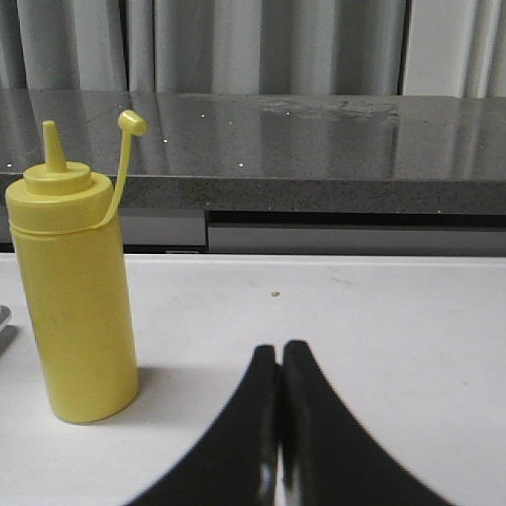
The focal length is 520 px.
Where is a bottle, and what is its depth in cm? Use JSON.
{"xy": [74, 306], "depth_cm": 32.3}
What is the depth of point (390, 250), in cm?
62.2
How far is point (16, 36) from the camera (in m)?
1.117
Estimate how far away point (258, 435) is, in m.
0.077
